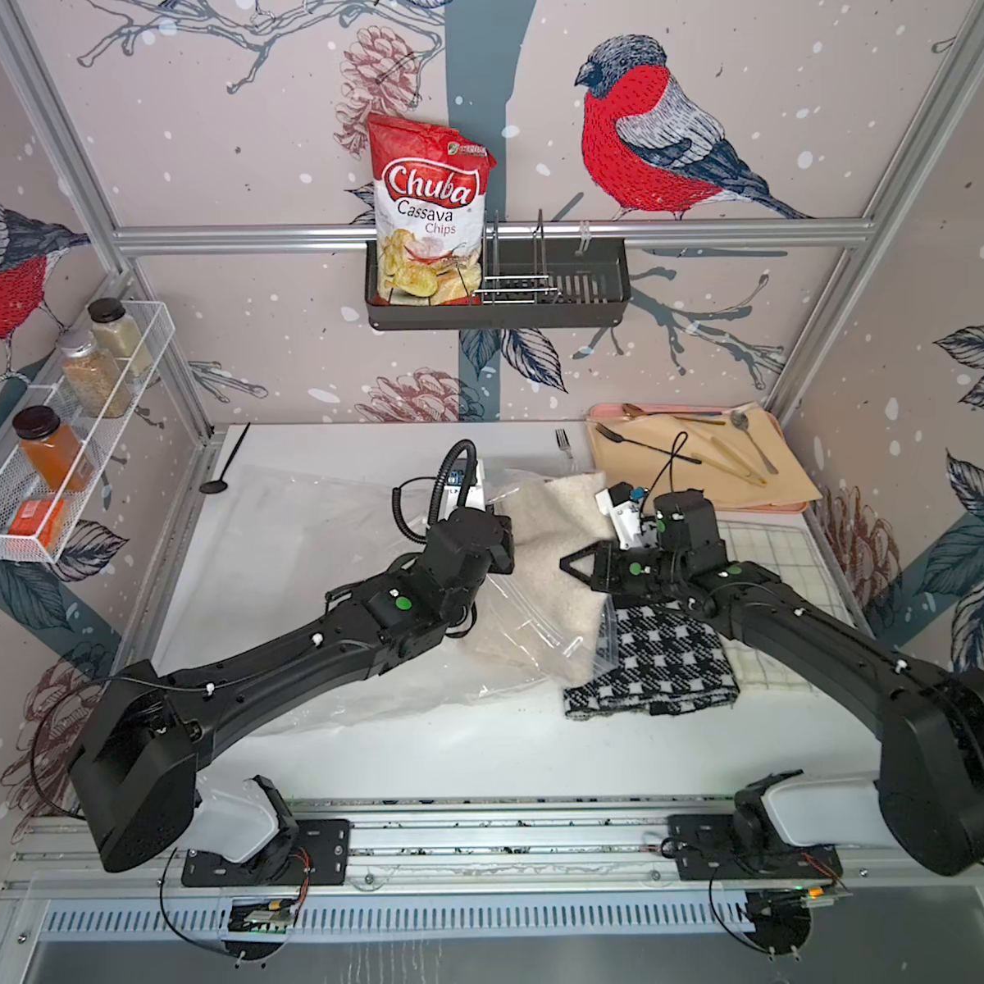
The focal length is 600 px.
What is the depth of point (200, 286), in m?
1.039
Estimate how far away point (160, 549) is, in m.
1.114
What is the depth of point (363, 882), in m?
0.727
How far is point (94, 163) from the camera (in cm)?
88.1
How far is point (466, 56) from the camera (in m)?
0.807
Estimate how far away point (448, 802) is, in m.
0.811
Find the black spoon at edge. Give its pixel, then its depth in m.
(219, 486), 1.134 m
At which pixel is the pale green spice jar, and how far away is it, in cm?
(114, 329), 81.9 cm
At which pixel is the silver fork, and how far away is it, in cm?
(562, 441), 121.2 cm
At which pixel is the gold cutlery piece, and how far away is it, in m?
(725, 449), 1.185 m
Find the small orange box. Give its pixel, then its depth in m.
(36, 517), 0.684 m
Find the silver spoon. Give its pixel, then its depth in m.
(740, 420), 1.218 m
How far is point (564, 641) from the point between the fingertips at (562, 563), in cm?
12.9
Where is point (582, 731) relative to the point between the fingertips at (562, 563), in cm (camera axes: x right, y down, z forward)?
2.7, 23.9, -0.3
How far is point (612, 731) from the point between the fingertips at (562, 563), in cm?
24.7
